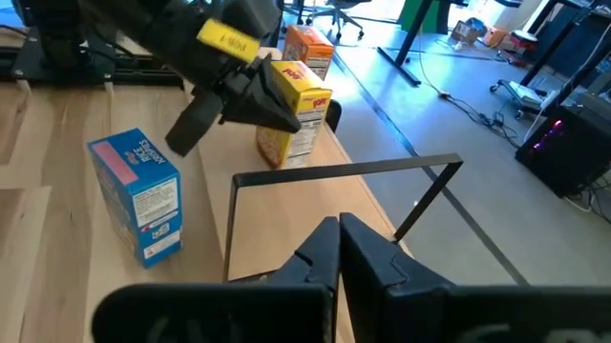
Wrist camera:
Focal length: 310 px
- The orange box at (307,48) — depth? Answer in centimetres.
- 40.8 cm
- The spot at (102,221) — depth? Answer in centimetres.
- 33.9 cm
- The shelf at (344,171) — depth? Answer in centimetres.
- 22.1 cm
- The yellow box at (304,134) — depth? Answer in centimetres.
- 35.5 cm
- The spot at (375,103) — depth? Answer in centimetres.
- 251.8 cm
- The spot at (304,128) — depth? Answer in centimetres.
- 34.5 cm
